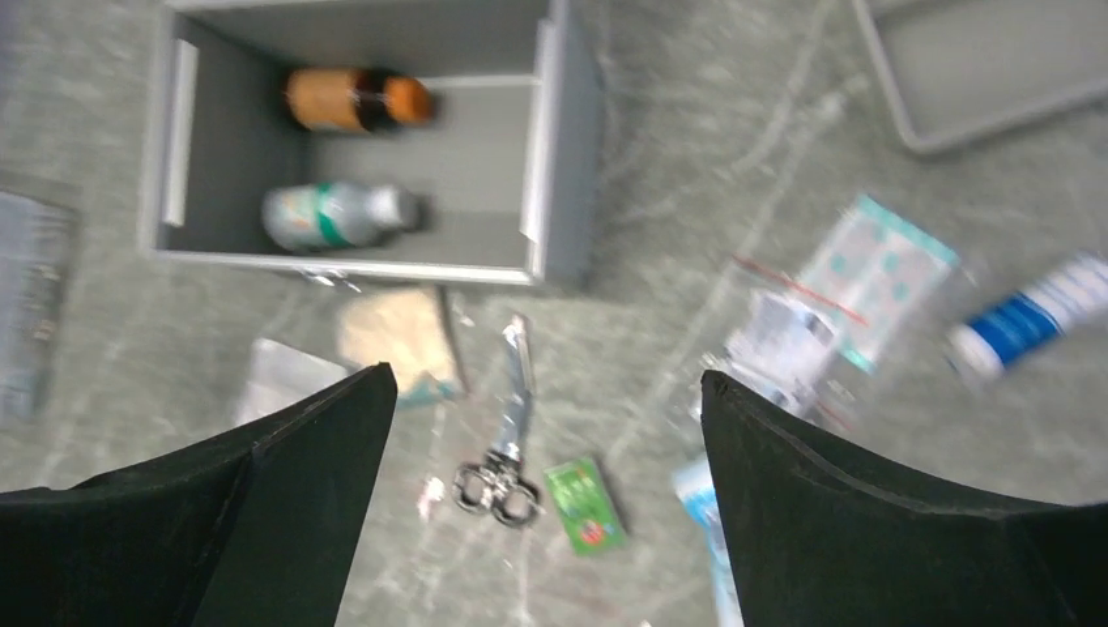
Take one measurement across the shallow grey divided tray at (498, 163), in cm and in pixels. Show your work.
Physical size ≈ 27.7 cm
Edges: (149, 124), (598, 145)
Apparent size = sqrt((598 - 149)^2 + (145 - 124)^2) = 449 px
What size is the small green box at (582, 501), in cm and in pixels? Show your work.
Physical size ≈ 6.0 cm
Edges: (566, 464), (603, 550)
Apparent size = sqrt((603 - 566)^2 + (550 - 464)^2) = 94 px
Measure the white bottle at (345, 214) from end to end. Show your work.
Physical size ≈ 11.0 cm
Edges: (263, 221), (416, 209)
Apparent size = sqrt((416 - 263)^2 + (221 - 209)^2) = 153 px
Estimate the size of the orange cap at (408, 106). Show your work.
Physical size ≈ 3.0 cm
Edges: (408, 77), (408, 123)
Apparent size = 123 - 77 = 46 px
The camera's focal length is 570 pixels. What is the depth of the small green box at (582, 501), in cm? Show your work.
Depth = focal length * physical size / apparent size = 570 * 6.0 / 94 = 36.4 cm
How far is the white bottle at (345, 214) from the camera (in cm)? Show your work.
Depth = focal length * physical size / apparent size = 570 * 11.0 / 153 = 41.0 cm
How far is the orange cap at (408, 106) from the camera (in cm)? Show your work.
Depth = focal length * physical size / apparent size = 570 * 3.0 / 46 = 37.2 cm
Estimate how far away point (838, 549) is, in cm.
7.3
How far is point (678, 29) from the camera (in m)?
0.39
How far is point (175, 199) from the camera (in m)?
0.35
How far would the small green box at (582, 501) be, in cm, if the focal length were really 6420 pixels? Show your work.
Depth = focal length * physical size / apparent size = 6420 * 6.0 / 94 = 409.8 cm
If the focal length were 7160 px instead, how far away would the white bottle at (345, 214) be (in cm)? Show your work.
Depth = focal length * physical size / apparent size = 7160 * 11.0 / 153 = 514.8 cm
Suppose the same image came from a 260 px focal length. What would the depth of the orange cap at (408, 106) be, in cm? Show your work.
Depth = focal length * physical size / apparent size = 260 * 3.0 / 46 = 17.0 cm
